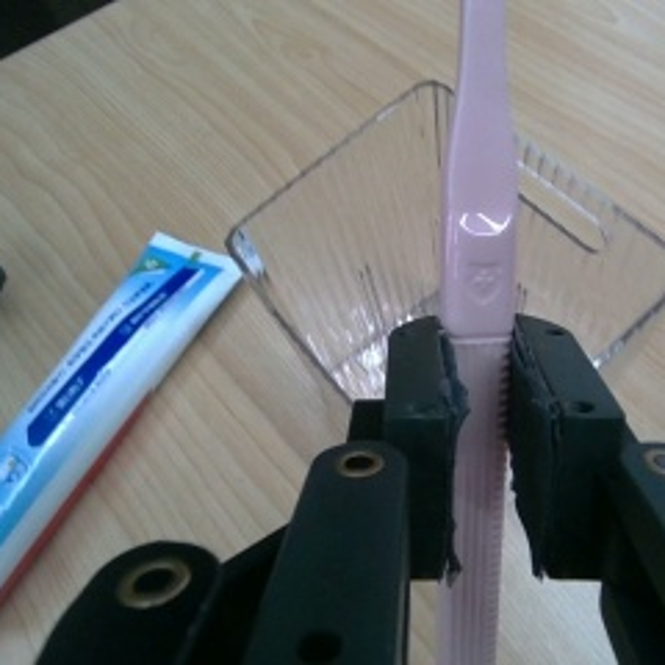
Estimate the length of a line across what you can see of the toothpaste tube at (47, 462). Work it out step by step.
True size ≈ 3.9 cm
Opposite edges: (6, 430), (82, 490)
Size in the image = √((82 − 6)² + (490 − 430)²) = 97 px
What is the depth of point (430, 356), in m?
0.087
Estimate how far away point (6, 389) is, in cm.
29.2
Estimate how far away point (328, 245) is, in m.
0.223
